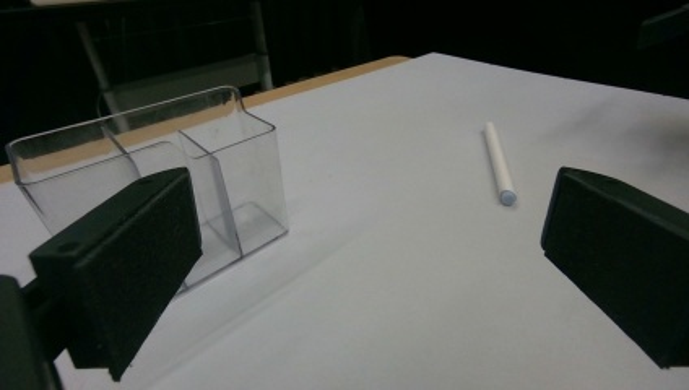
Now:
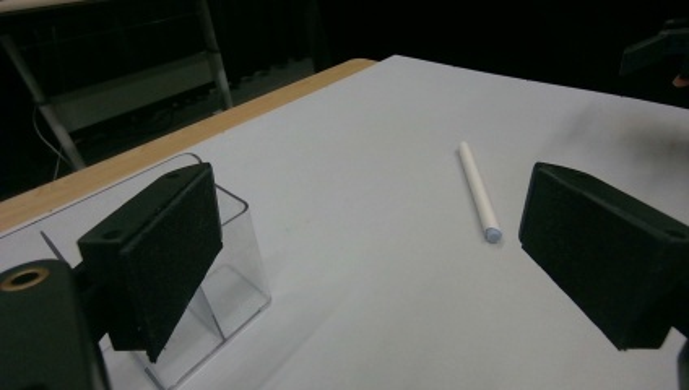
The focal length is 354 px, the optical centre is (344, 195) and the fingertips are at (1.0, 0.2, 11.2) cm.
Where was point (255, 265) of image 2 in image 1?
[278, 204]
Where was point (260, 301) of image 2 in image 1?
[278, 231]
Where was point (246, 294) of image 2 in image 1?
[266, 225]
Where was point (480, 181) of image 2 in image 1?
[499, 152]
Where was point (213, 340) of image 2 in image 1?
[233, 255]
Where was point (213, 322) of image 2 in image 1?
[236, 241]
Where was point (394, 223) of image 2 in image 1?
[412, 184]
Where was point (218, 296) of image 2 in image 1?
[242, 223]
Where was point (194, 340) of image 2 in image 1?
[216, 251]
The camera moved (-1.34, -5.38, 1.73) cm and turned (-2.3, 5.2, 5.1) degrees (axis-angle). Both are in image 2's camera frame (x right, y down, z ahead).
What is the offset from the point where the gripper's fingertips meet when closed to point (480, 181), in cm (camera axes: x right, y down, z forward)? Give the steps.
Match in image 1: (499, 152)
Lens distortion: small
With the camera's turn undone = (499, 152) rotated by (2.3, -5.2, -5.1) degrees = (458, 127)
Disparity in y = 127 - 181 = -54 px
Pixels from centre = 127 - 195 = -68 px
Depth = (focal length · move down - pixels from centre · move ahead) / disparity = (354 · (-5.38) - (-68) · 1.73) / (-54) = (-1904.52 - (-117.64)) / (-54) = -1786.88 / (-54) = 33.1 cm
Right of the camera = (x - centre x) · depth / focal length = (480 - 344) · 33.1 / 354 = 12.7 cm
Down from the camera = (y - centre y) · depth / focal length = (181 - 195) · 33.1 / 354 = -1.3 cm
From the fingertips = (right, down, depth) - fingertips = (12.7, -1.3, 33.1) - (1.0, 0.2, 11.2) = (11.7, -1.5, 21.9) cm
Between the fingers? no
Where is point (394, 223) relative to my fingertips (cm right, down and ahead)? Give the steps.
Match in image 1: (412, 184)
Lens distortion: small
With the camera's turn undone = (412, 184) rotated by (2.3, -5.2, -5.1) degrees = (377, 165)
Disparity in y = 165 - 223 = -58 px
Pixels from centre = 165 - 195 = -30 px
Depth = (focal length · move down - pixels from centre · move ahead) / disparity = (354 · (-5.38) - (-30) · 1.73) / (-58) = (-1904.52 - (-51.9)) / (-58) = -1852.62 / (-58) = 31.9 cm
Right of the camera = (x - centre x) · depth / focal length = (394 - 344) · 31.9 / 354 = 4.5 cm
Down from the camera = (y - centre y) · depth / focal length = (223 - 195) · 31.9 / 354 = 2.5 cm
From the fingertips = (right, down, depth) - fingertips = (4.5, 2.5, 31.9) - (1.0, 0.2, 11.2) = (3.5, 2.3, 20.7) cm
Between the fingers? no
